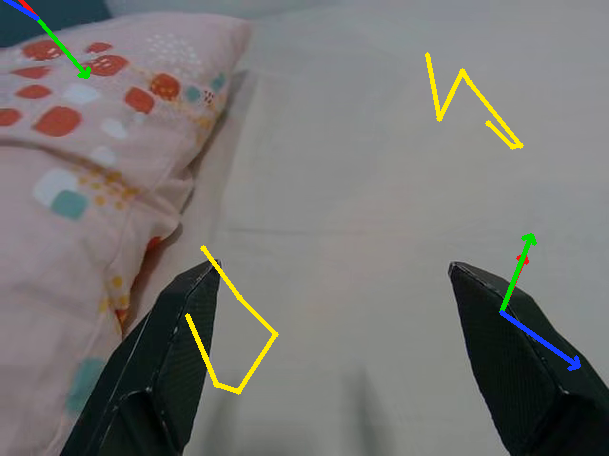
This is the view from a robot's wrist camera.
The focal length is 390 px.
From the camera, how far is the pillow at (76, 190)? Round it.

28 centimetres

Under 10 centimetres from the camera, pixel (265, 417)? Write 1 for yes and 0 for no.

0

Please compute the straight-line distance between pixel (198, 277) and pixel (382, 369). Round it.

18 centimetres

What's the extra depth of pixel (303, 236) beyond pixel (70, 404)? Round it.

11 centimetres

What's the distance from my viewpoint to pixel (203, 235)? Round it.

37 centimetres

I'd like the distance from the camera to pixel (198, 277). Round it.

10 centimetres

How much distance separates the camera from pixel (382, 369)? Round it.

24 centimetres

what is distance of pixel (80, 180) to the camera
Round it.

29 centimetres

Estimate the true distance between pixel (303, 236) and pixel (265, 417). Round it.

15 centimetres

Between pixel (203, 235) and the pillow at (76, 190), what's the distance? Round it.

12 centimetres

